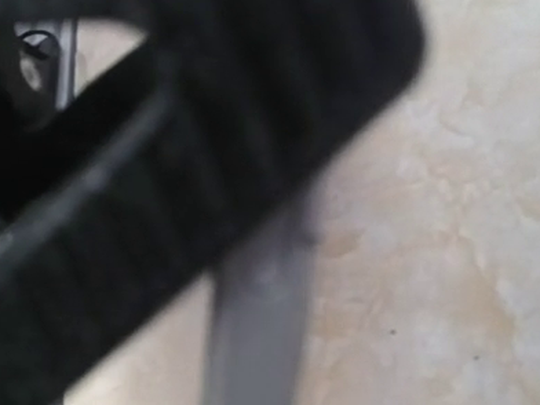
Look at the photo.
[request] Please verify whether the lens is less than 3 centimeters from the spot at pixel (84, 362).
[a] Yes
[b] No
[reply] [b] No
